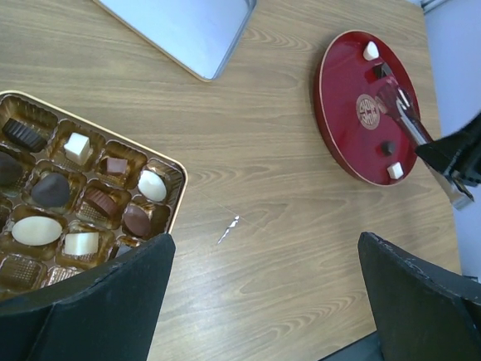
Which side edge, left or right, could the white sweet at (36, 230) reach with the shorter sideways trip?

Left.

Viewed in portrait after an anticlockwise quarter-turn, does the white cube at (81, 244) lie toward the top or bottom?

Bottom.

